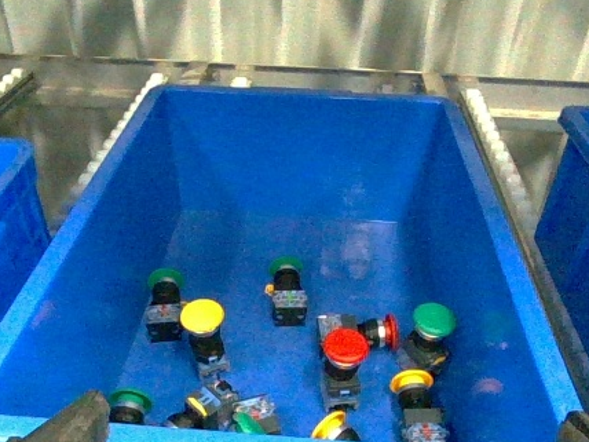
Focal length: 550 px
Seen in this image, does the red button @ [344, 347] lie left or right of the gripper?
Right.
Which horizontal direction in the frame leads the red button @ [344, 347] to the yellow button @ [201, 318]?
Left.
